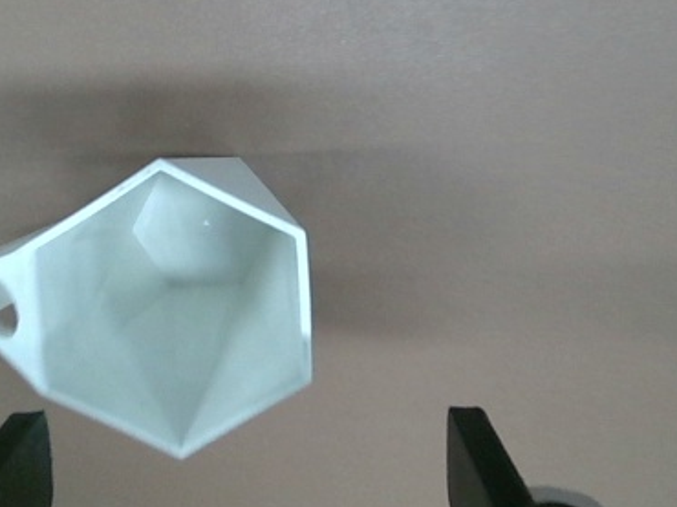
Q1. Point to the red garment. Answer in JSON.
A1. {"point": null}

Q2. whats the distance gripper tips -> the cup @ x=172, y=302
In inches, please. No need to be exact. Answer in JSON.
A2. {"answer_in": 4}

